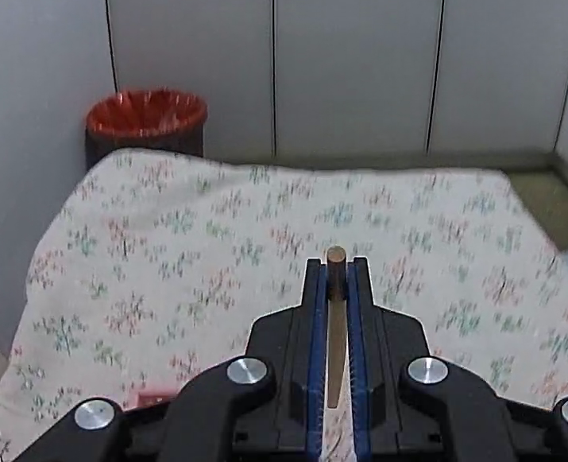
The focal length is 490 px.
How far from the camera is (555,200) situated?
1.178 metres

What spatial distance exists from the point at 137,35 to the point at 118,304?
78.4 centimetres

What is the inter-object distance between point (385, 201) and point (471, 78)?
674 millimetres

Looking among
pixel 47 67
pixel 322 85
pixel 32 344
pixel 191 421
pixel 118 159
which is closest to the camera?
pixel 191 421

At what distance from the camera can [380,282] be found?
522 mm

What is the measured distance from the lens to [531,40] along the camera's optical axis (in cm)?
105.5

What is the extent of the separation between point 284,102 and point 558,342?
34.84 inches

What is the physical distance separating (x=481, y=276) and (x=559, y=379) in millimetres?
160

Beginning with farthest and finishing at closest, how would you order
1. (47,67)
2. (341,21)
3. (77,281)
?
1. (341,21)
2. (47,67)
3. (77,281)

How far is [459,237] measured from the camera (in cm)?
57.4

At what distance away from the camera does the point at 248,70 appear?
110.5 centimetres

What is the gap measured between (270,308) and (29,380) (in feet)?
0.825

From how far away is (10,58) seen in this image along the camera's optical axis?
633 millimetres

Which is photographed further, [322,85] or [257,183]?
[322,85]

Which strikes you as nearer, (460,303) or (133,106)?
(460,303)

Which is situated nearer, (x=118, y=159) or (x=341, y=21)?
(x=118, y=159)

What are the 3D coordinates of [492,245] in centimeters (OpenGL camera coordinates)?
(25.3, -2.3, -56.1)

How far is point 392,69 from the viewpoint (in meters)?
1.107

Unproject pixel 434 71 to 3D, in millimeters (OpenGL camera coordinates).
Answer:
(367, 386, -1109)

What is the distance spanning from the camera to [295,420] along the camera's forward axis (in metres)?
0.075

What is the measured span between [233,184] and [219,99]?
1.788 feet

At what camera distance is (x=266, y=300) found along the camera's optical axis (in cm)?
50.7

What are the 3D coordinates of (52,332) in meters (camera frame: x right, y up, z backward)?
(-0.230, -0.107, -0.443)
